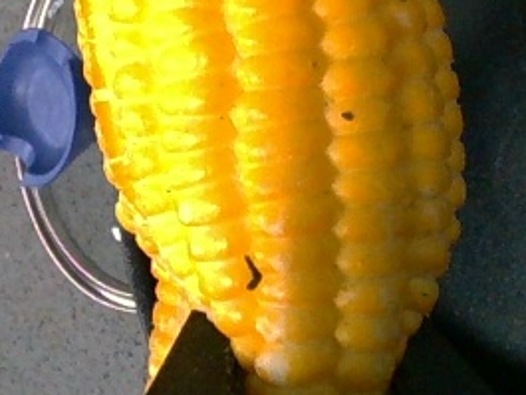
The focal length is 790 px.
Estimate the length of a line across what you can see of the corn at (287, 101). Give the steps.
Real span ≈ 4.1 cm
Opposite edges: (99, 138), (452, 69)
Apparent span = √((452 − 99)² + (138 − 69)²) = 360 px
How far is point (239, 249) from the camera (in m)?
0.079
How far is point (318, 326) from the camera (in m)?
0.077
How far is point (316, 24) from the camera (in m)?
0.079
